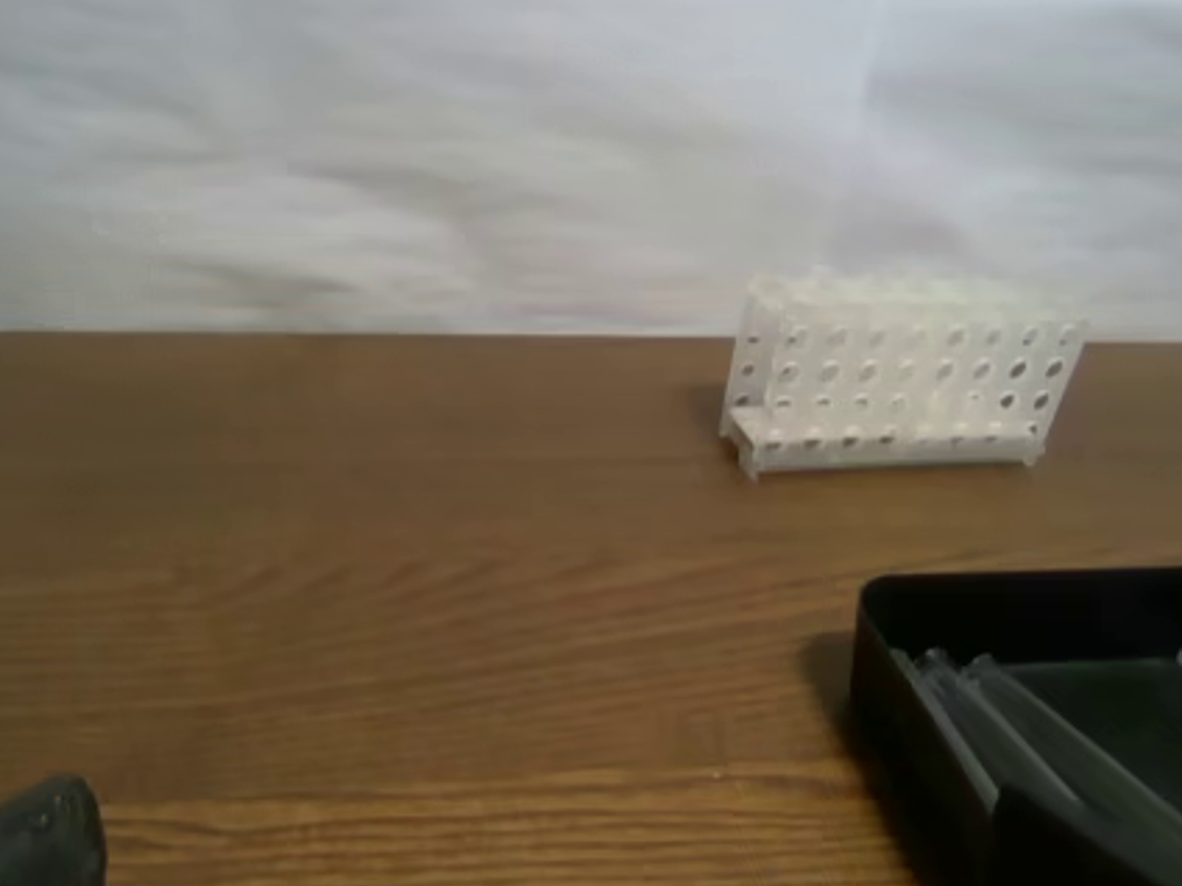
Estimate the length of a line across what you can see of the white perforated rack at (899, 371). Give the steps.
Real size ≈ 17.6 cm
Opposite edges: (731, 377), (1074, 360)
Size in pixels = √((1074 - 731)² + (377 - 360)²) = 343 px
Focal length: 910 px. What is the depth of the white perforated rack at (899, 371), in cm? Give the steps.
Distance from the camera = focal length · real size / size in pixels = 910 · 17.6 / 343 = 46.7 cm
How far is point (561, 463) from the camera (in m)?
0.48
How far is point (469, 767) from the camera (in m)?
0.31
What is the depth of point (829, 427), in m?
0.47
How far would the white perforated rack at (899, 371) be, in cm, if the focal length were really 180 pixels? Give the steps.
Distance from the camera = focal length · real size / size in pixels = 180 · 17.6 / 343 = 9.2 cm
